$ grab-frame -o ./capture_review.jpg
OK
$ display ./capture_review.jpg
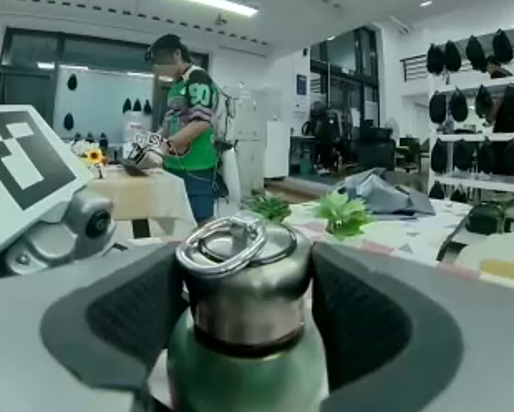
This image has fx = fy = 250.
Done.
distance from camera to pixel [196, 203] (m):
1.47
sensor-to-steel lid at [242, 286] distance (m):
0.09
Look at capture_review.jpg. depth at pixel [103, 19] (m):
2.65
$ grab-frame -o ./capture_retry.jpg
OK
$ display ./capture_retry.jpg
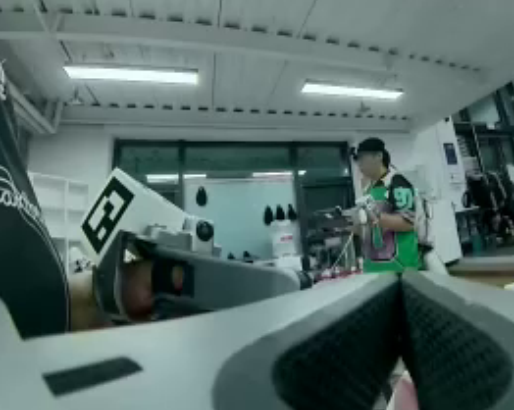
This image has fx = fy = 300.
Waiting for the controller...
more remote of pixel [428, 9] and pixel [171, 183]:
pixel [171, 183]
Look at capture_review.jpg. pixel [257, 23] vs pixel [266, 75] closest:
pixel [257, 23]
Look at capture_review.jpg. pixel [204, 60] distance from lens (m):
3.91
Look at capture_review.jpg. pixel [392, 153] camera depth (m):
2.68
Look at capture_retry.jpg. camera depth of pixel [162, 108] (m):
4.11
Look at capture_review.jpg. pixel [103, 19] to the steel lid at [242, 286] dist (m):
4.40
